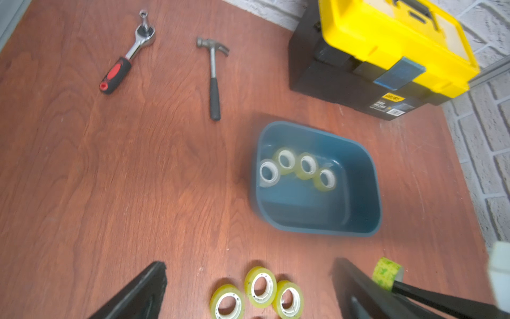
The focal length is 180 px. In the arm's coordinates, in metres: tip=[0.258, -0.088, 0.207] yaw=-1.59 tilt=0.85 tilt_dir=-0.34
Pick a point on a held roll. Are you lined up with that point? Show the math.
Held roll: pixel (386, 272)
Going straight down, the gripper lands at: (207, 241)
Gap right in the picture ≈ 0.181 m
Gap up in the picture ≈ -0.027 m
Picture right, in the arm's axes = (cos(yaw), sin(yaw)) = (cos(-1.59), sin(-1.59)) = (-0.019, -1.000)
Picture up, in the arm's axes = (-sin(yaw), cos(yaw)) = (1.000, -0.019)
Move = gap right * picture right + gap up * picture up = 0.181 * (-0.019, -1.000) + (-0.027) * (1.000, -0.019) = (-0.030, -0.180) m
Goal = tip + move = (0.258, -0.088) + (-0.030, -0.180) = (0.228, -0.268) m
Distance to move = sqrt((-0.030)^2 + (-0.180)^2) = 0.182 m
Lined up (within 0.02 m)? 0.182 >= 0.02, so no
